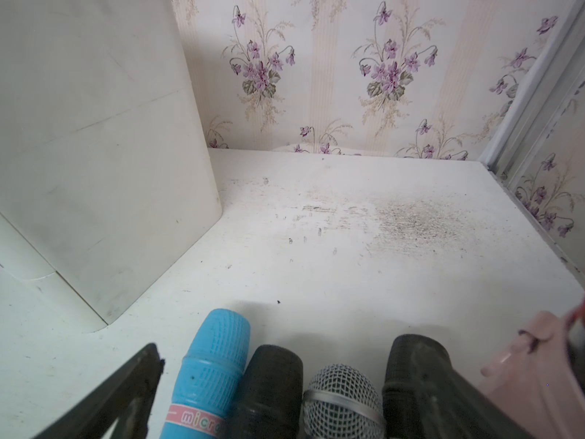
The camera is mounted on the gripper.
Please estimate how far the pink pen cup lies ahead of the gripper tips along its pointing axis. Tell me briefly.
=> 0.2 inches from the fingertips.
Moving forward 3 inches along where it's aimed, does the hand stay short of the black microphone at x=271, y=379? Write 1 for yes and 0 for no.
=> 0
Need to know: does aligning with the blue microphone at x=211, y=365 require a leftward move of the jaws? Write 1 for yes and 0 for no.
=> 1
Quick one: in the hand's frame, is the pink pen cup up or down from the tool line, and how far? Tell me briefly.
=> That's 0.4 inches down, gripper frame.
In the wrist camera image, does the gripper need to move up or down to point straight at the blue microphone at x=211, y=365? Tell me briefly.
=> In the picture, down.
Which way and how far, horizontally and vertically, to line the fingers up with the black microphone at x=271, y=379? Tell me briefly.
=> Shift 0.3 inches to the left and 2.8 inches down.
